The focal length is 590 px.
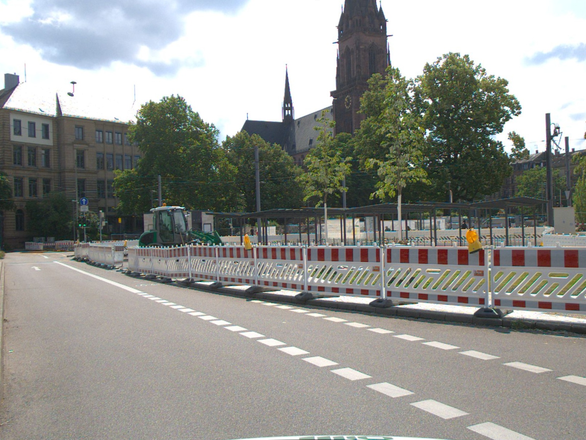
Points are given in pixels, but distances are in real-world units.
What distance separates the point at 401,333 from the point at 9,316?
7.66 m

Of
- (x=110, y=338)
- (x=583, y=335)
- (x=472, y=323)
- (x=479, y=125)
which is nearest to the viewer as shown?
(x=583, y=335)

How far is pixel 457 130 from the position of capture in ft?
222

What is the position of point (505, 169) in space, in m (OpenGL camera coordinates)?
(24.73, 5.65, -67.99)

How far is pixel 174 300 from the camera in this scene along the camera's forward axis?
13.7 meters

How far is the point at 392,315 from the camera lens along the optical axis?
33.1 feet

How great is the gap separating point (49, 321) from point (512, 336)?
783 cm

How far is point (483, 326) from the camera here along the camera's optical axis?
8857 mm

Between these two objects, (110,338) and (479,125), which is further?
(479,125)

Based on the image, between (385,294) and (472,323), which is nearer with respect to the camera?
(472,323)

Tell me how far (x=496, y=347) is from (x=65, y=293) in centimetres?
1297

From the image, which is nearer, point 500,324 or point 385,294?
point 500,324

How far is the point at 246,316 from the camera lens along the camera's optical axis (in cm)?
1053

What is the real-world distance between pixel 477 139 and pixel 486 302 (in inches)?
2392

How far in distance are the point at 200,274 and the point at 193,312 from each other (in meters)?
6.50

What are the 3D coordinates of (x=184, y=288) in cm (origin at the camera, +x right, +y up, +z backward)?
(-309, -185, -1705)

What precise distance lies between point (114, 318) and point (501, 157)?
212 feet

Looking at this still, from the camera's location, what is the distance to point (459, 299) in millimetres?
10006

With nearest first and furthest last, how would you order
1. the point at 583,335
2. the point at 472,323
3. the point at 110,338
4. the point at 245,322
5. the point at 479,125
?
the point at 583,335 → the point at 110,338 → the point at 472,323 → the point at 245,322 → the point at 479,125

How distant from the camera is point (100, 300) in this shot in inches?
557

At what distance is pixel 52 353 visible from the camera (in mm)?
7666

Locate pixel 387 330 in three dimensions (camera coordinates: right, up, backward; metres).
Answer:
(1.36, -1.51, -8.45)

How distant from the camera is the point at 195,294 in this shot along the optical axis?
1503cm
